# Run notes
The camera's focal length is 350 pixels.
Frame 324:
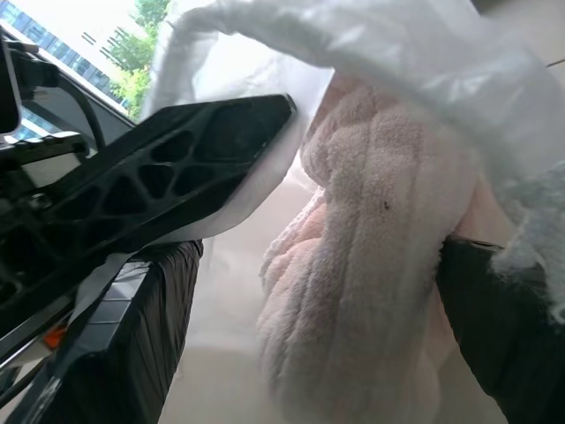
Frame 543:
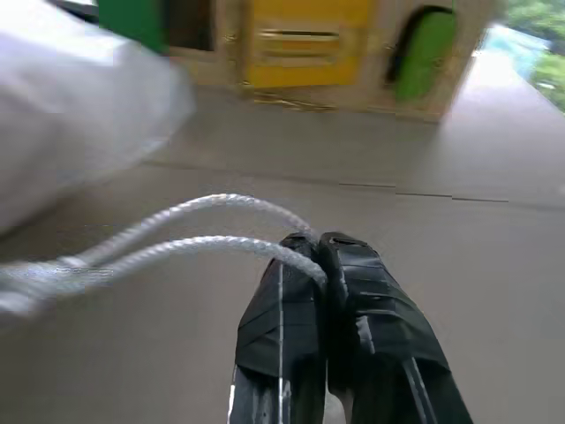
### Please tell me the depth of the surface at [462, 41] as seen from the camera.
12.0 inches

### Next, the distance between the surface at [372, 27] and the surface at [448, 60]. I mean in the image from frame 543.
3.2 inches

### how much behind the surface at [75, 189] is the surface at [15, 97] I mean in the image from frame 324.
1.2 inches

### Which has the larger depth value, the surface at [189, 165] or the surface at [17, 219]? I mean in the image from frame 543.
The surface at [189, 165]

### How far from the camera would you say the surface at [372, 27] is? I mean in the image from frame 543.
11.5 inches

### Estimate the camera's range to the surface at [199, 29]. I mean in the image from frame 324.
3.2 inches

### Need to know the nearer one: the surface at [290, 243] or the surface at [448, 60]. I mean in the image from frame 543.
The surface at [290, 243]

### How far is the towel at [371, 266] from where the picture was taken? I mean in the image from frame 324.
3.1 inches

